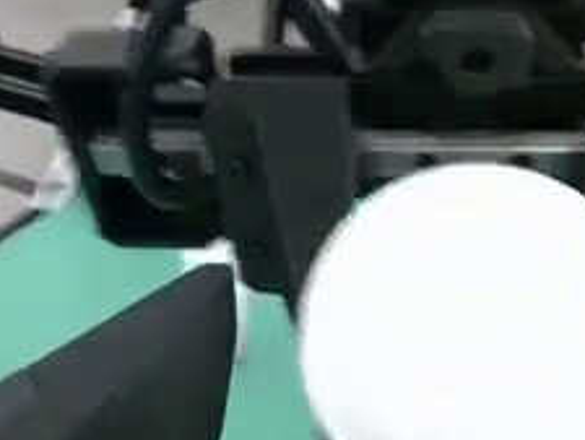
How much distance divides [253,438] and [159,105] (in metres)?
0.242

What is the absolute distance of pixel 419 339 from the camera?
9.9 cm

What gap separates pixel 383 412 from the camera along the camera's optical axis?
98mm

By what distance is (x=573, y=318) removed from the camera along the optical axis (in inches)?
3.75

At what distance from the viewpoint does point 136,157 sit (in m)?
0.184

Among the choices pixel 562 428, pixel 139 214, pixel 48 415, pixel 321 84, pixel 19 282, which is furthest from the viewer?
pixel 19 282

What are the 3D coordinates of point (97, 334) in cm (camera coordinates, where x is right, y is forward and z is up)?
(-1.9, 8.6, -1.1)

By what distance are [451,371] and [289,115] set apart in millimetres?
79

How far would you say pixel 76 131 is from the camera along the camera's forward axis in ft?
0.624

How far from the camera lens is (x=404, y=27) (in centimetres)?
17.9

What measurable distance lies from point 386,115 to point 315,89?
0.025 m

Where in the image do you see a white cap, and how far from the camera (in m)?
(482, 347), 0.097 m

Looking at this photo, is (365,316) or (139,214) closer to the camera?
(365,316)

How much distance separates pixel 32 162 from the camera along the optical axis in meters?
2.344

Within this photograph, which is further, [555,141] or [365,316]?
[555,141]

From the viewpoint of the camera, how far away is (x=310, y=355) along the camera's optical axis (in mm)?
102

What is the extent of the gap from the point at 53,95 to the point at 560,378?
0.421 feet

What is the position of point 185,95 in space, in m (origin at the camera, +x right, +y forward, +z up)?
(-0.022, 0.183, 0.027)
